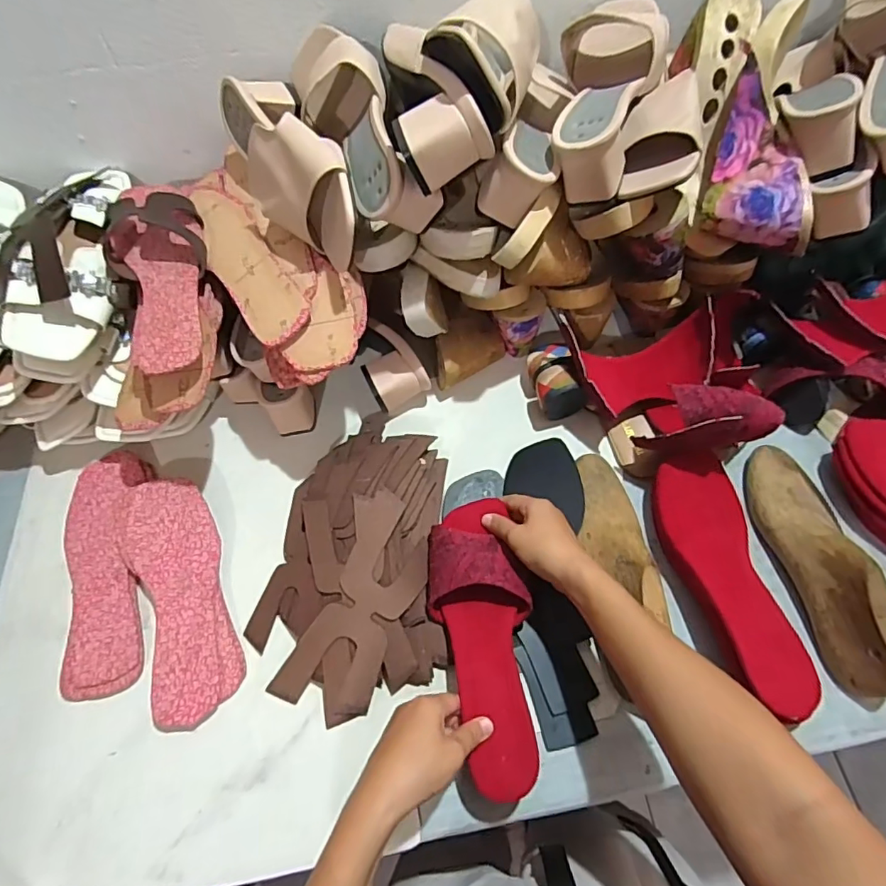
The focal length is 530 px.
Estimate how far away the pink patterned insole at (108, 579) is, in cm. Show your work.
Edges: (111, 453), (98, 699)
Real span ≈ 25.5 cm
Span in the image = √((111 - 98)² + (699 - 453)²) = 246 px
Depth = focal length · real span / span in the image = 530 · 25.5 / 246 = 54.9 cm
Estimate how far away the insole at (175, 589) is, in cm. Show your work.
Edges: (153, 478), (199, 726)
Real span ≈ 25.1 cm
Span in the image = √((199 - 153)² + (726 - 478)²) = 252 px
Depth = focal length · real span / span in the image = 530 · 25.1 / 252 = 52.8 cm
